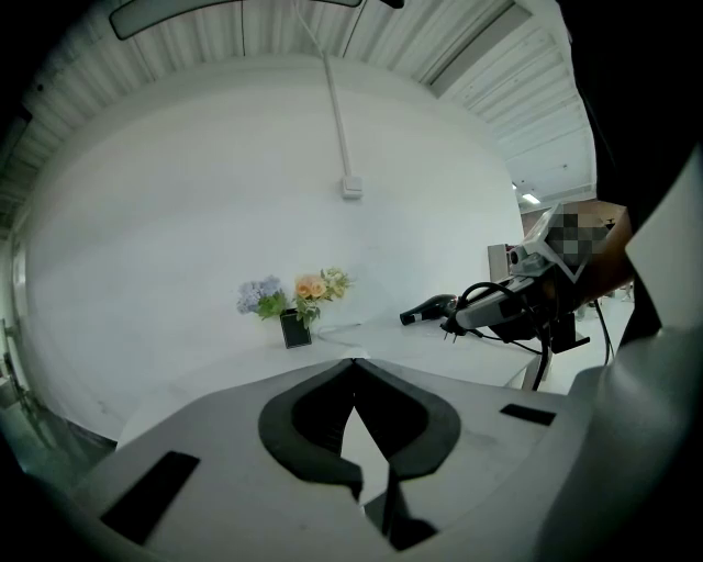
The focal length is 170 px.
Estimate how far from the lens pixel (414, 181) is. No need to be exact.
80 centimetres
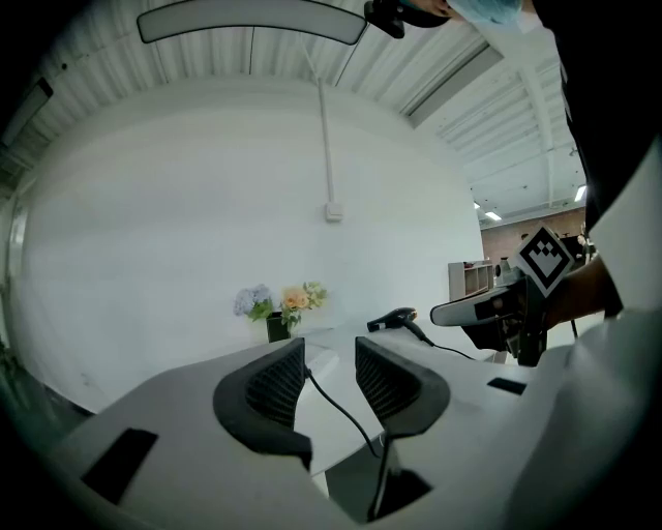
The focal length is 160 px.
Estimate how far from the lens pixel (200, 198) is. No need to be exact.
58 centimetres
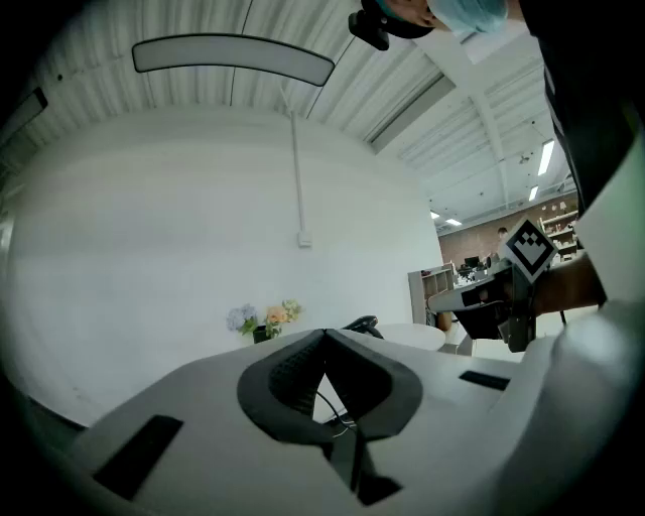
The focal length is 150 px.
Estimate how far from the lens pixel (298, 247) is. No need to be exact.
94 centimetres
